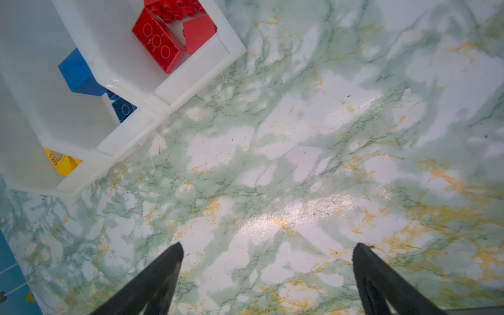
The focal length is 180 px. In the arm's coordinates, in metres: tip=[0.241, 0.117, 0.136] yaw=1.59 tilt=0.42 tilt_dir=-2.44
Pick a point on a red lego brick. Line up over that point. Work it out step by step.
Red lego brick: at (155, 35)
Spot straight below the gripper: (291, 182)
Offset right in the picture ≈ -0.159 m
Offset up in the picture ≈ 0.161 m
Picture right, in the arm's axes = (cos(yaw), sin(yaw)) = (cos(1.59), sin(1.59)) = (-0.019, 1.000)
Picture up, in the arm's axes = (-sin(yaw), cos(yaw)) = (-1.000, -0.019)
Move = offset right · picture right + offset up · picture up = -0.159 · (-0.019, 1.000) + 0.161 · (-1.000, -0.019) = (-0.158, -0.162) m
Goal = tip + move = (0.241, 0.117) + (-0.158, -0.162) = (0.083, -0.045) m
Distance to move = √((-0.158)² + (-0.162)²) = 0.226 m
Lined up to begin with (within 0.02 m)? 0.226 ≥ 0.02, so no
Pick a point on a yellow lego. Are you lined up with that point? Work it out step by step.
Yellow lego: at (65, 163)
Spot straight below the gripper: (291, 182)
Offset right in the picture ≈ -0.344 m
Offset up in the picture ≈ 0.011 m
Picture right, in the arm's axes = (cos(yaw), sin(yaw)) = (cos(1.59), sin(1.59)) = (-0.019, 1.000)
Picture up, in the arm's axes = (-sin(yaw), cos(yaw)) = (-1.000, -0.019)
Move = offset right · picture right + offset up · picture up = -0.344 · (-0.019, 1.000) + 0.011 · (-1.000, -0.019) = (-0.004, -0.344) m
Goal = tip + move = (0.241, 0.117) + (-0.004, -0.344) = (0.237, -0.227) m
Distance to move = √((-0.004)² + (-0.344)²) = 0.344 m
Lined up (within 0.02 m)? 0.344 ≥ 0.02, so no
